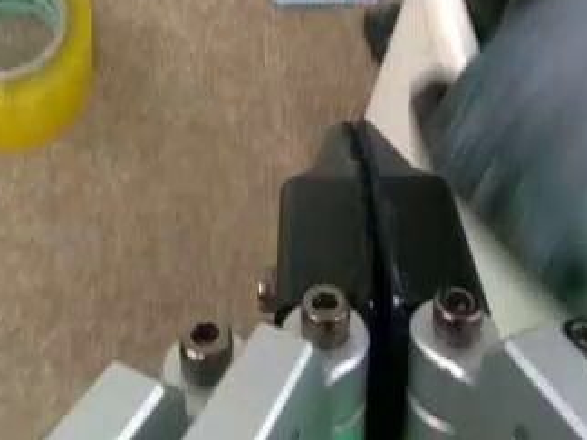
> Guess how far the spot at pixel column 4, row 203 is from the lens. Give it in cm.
40.8 centimeters
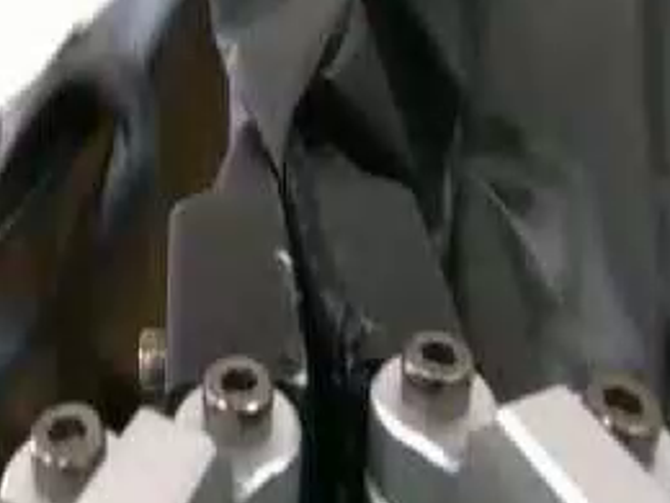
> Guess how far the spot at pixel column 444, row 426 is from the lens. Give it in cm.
9.4 centimeters
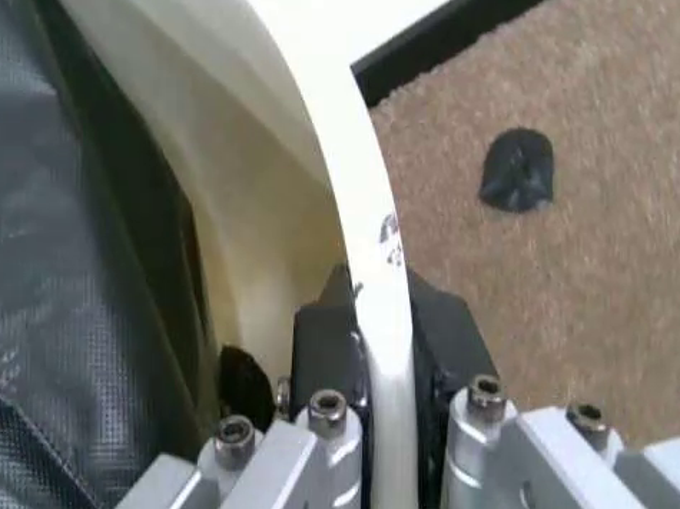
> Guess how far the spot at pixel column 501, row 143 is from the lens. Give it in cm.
44.4 centimeters
